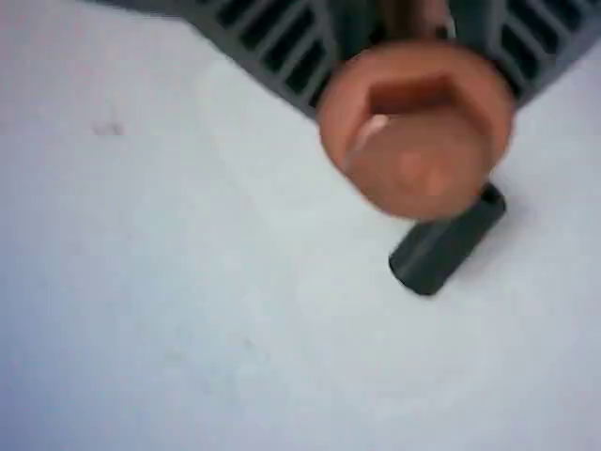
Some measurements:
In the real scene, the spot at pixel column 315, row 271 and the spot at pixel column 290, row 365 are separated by 5.1 cm, point to point.
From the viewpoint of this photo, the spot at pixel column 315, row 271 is 23.7 cm away.
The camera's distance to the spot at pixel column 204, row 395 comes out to 21.3 cm.
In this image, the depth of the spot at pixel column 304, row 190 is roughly 25.0 cm.
